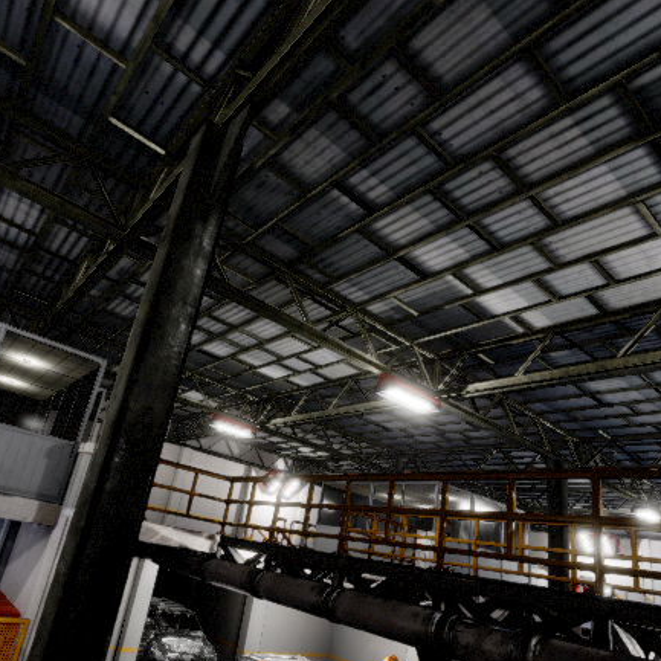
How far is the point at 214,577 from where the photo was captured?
9287mm

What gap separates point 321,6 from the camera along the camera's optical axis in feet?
13.8

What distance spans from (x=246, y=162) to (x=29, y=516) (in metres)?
7.29

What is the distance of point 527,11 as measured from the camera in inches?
200

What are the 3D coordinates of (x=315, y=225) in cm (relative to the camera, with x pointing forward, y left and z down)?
(832, 28, -171)

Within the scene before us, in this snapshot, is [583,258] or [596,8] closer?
[596,8]

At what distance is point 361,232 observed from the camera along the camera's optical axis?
27.0 feet

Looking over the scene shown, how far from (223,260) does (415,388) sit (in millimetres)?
5053

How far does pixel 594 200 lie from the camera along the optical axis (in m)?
7.08

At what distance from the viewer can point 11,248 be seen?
10.2 m

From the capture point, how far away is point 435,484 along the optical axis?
16682mm

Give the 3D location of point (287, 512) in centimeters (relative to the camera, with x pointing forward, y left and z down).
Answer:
(2585, 239, 1003)

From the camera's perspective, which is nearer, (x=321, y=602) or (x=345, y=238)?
(x=321, y=602)

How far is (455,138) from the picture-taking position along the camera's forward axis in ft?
21.1

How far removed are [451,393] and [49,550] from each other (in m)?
8.82

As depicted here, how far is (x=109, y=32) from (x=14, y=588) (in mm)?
10235

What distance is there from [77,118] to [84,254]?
12.7ft

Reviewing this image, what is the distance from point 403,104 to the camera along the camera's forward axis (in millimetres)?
6107

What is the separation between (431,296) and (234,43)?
226 inches

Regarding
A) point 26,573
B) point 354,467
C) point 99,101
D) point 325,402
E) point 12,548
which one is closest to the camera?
point 99,101

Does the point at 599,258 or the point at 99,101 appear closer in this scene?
the point at 99,101

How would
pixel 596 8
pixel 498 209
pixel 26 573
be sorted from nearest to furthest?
pixel 596 8, pixel 498 209, pixel 26 573

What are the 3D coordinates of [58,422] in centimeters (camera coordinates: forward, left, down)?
(1179, 691, 234)
